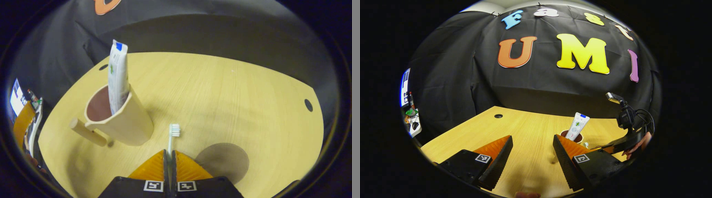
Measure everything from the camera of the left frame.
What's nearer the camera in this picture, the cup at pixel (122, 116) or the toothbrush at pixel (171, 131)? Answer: Depth-wise, of the cup at pixel (122, 116) and the toothbrush at pixel (171, 131), the nearer is the cup.
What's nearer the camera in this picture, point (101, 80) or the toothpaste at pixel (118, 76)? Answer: Depth-wise, of point (101, 80) and the toothpaste at pixel (118, 76), the nearer is the toothpaste at pixel (118, 76).
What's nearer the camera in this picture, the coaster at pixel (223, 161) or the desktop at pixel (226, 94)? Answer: Depth-wise, of the coaster at pixel (223, 161) and the desktop at pixel (226, 94), the nearer is the coaster.
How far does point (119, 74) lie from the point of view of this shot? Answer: Measured from the camera, point (119, 74) is 10.1 centimetres away.
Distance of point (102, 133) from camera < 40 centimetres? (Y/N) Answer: Y.
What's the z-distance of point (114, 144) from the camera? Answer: Point (114, 144) sits 17.5 centimetres from the camera.
